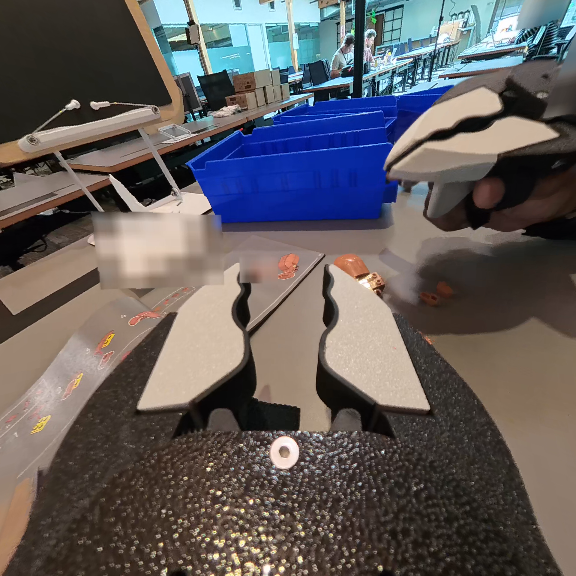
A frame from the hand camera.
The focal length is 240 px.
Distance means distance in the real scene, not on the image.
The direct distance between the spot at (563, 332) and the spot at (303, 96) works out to 3.255 meters.
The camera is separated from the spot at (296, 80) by 4.416 meters.
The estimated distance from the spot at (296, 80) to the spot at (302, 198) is 5.471 meters.
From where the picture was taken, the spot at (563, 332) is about 0.189 meters away.
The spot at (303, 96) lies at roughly 2.649 meters from the camera.
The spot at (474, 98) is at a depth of 0.161 meters.
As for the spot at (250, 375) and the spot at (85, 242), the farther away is the spot at (85, 242).
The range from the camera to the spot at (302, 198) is 0.353 meters.
